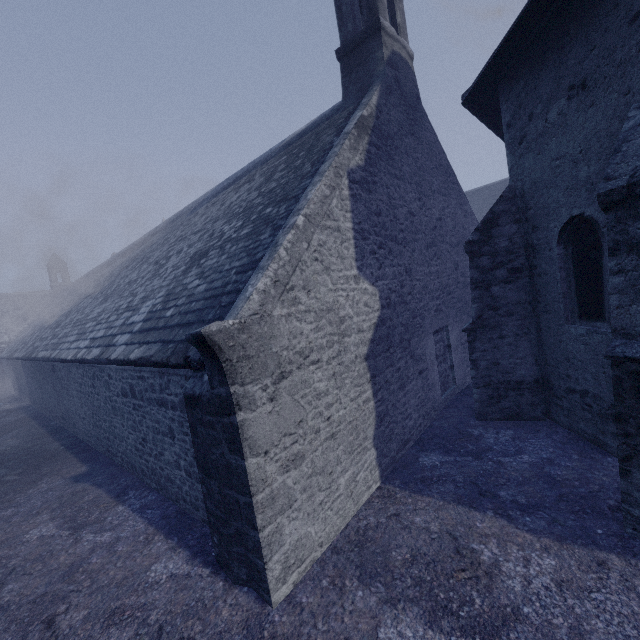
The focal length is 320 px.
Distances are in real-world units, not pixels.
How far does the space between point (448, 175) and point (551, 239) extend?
4.99 m

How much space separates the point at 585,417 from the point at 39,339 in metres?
22.8

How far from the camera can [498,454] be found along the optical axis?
5.97 m

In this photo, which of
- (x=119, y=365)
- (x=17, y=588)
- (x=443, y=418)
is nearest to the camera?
(x=17, y=588)

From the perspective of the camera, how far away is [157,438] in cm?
614

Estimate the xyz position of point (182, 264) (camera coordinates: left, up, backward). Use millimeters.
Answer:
(3562, 1438, -8289)

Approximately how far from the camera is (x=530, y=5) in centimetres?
477

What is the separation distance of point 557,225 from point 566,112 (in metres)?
1.79

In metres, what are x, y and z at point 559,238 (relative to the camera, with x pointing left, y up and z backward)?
(-4.37, 1.49, -5.84)

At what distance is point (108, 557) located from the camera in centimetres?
495

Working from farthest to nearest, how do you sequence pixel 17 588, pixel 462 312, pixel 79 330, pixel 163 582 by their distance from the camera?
pixel 79 330 → pixel 462 312 → pixel 17 588 → pixel 163 582

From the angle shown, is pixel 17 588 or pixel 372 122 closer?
pixel 17 588

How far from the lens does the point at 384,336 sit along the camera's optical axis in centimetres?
625

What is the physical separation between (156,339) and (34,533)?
4.28 m

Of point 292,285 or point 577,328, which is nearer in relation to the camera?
point 292,285

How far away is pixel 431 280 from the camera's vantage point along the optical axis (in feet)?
28.3

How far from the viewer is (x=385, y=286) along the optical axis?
6.45m

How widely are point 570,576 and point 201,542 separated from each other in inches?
190

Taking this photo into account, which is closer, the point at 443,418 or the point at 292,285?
the point at 292,285

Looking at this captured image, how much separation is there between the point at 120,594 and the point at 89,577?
0.79 m

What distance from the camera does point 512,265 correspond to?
6781 mm

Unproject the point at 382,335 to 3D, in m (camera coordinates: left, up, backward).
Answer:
(-1.21, -0.30, -6.19)

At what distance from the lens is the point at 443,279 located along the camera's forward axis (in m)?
9.21
